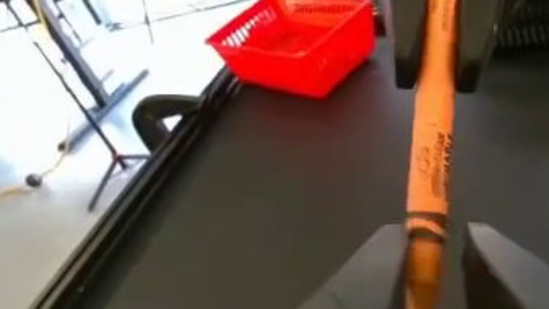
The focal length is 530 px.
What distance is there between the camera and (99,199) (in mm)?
2324

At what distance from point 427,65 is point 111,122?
9.431 ft

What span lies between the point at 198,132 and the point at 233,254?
0.182 metres

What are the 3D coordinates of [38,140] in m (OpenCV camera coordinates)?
(-1.238, -0.072, 3.063)

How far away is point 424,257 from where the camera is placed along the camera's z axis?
0.100 m

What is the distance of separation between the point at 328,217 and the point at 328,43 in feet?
0.593

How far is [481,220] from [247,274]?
154mm

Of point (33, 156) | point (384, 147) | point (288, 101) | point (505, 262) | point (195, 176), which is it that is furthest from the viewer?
point (33, 156)

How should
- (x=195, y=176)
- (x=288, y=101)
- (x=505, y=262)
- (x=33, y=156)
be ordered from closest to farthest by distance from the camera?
(x=505, y=262)
(x=195, y=176)
(x=288, y=101)
(x=33, y=156)

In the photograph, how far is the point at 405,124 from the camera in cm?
41.3

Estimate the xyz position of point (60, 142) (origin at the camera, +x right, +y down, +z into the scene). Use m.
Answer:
(-1.077, -0.061, 2.933)

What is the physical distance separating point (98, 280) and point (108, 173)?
2.117 m

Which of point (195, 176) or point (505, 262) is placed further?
point (195, 176)

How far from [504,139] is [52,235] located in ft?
7.070

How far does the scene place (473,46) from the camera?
4.39 inches

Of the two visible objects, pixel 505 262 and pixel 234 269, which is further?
pixel 234 269

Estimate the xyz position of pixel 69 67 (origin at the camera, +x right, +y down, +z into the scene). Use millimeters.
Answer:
(-1066, -459, 3012)

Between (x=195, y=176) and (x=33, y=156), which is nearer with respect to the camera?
(x=195, y=176)

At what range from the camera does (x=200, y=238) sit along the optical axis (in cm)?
40.1

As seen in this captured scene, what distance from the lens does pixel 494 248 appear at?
85 mm

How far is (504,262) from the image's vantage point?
7.8 cm

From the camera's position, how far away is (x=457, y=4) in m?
0.118

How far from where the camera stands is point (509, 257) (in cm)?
8.0
